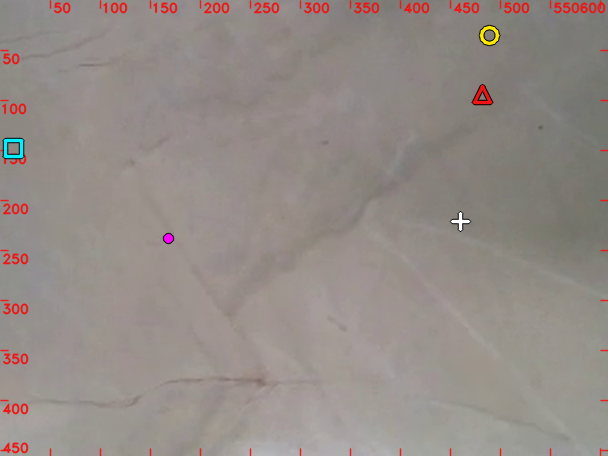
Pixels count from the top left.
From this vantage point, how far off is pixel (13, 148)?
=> It's roughly 179 mm from the lens.
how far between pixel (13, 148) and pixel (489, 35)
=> Best guess: 118 mm.
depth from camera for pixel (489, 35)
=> Estimated at 132 mm.
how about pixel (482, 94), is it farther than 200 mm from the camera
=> No.
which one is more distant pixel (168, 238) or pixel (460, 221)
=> My answer is pixel (168, 238).
